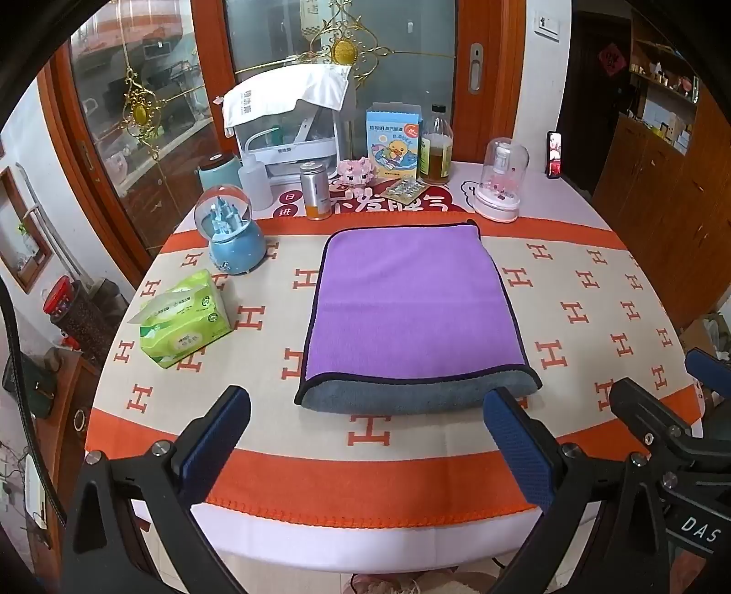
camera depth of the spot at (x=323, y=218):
0.544 m.
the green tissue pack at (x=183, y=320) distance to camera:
0.328 m.
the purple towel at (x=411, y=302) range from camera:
0.402 m.
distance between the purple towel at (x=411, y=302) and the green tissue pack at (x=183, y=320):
0.325 m.
